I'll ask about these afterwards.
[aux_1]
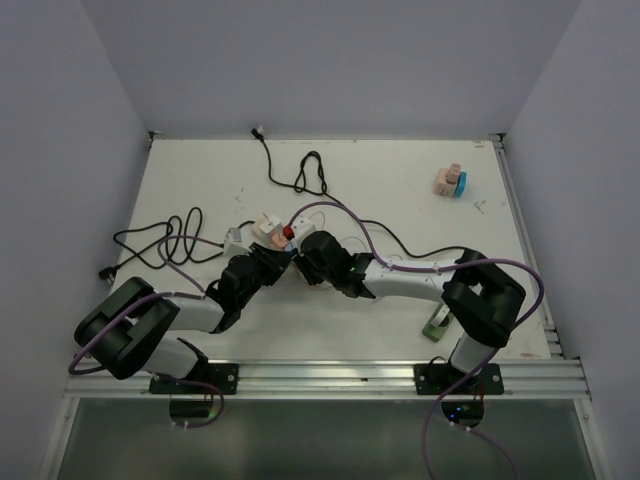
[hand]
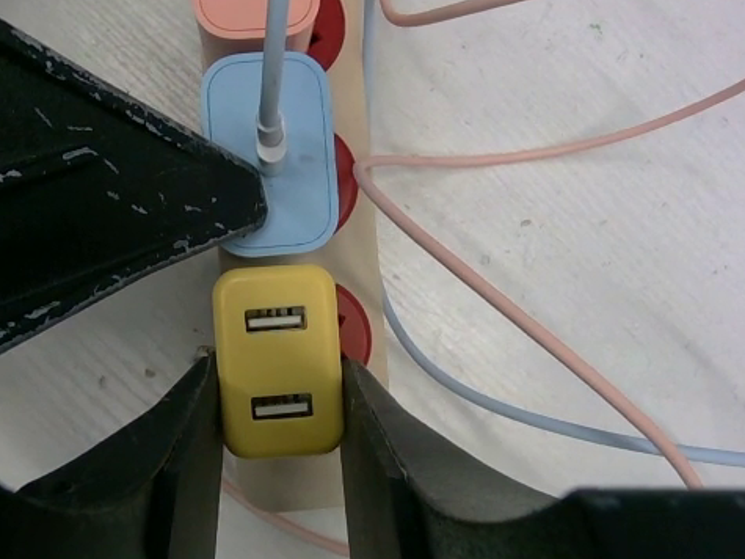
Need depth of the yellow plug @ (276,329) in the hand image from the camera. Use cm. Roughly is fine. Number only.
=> 13
